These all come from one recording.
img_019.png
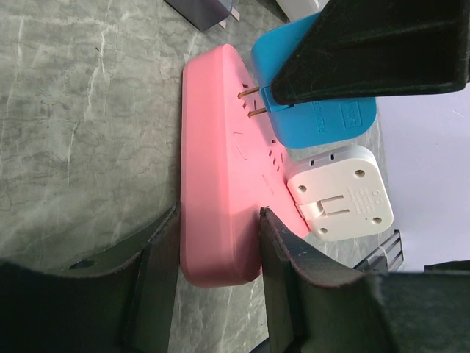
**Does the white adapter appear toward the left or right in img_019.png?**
right

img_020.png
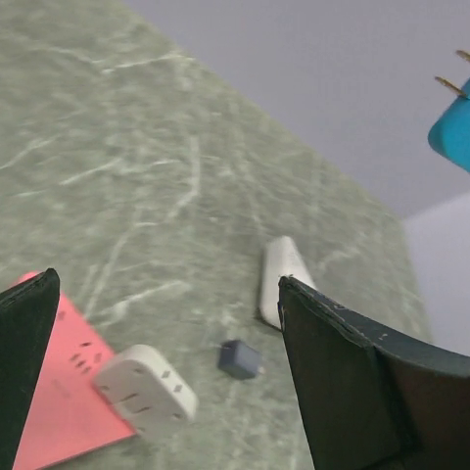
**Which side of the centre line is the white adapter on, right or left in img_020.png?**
left

